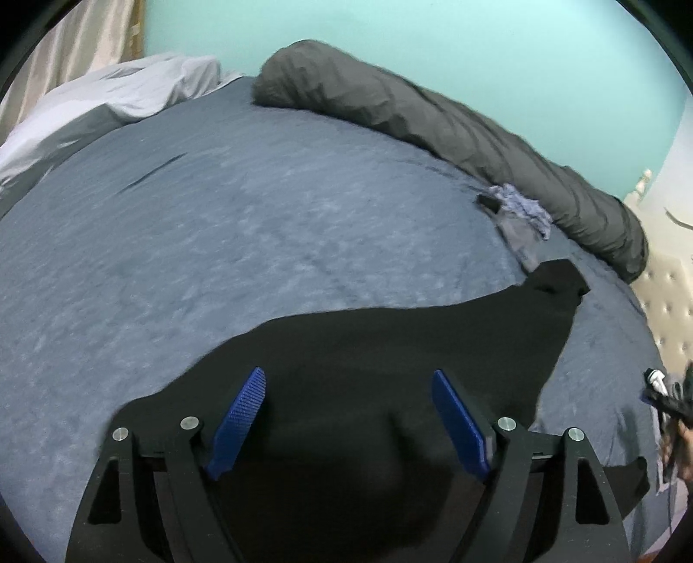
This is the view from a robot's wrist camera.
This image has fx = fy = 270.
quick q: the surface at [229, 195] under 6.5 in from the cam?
nope
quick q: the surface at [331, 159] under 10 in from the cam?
nope
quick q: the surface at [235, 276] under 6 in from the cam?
nope
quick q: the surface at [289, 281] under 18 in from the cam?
yep
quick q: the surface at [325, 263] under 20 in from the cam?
yep
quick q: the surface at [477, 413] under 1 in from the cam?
nope
